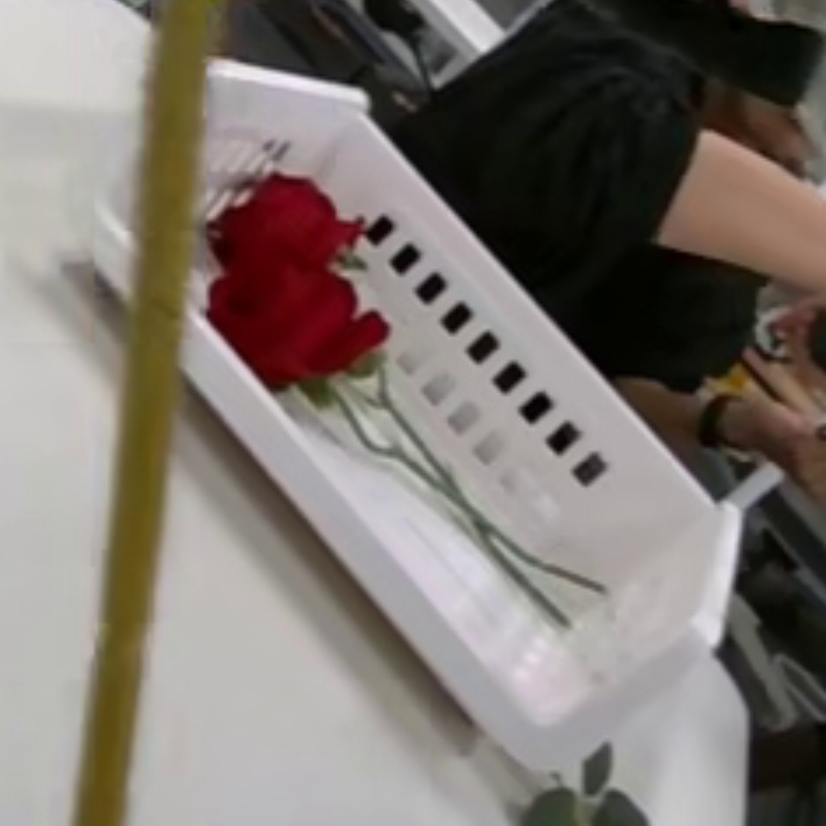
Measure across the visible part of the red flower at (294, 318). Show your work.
Physical span ≈ 7.8 cm
Edge pixels: (245, 262), (342, 373)
Apparent span = sqrt((342 - 245)^2 + (373 - 262)^2) = 147 px
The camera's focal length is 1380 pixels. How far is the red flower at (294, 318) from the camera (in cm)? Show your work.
Depth = focal length * physical span / apparent span = 1380 * 7.8 / 147 = 73.2 cm
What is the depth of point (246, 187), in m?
0.813
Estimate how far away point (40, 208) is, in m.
0.700
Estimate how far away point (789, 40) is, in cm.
19.6
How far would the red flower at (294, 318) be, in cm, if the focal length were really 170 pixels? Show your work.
Depth = focal length * physical span / apparent span = 170 * 7.8 / 147 = 9.0 cm
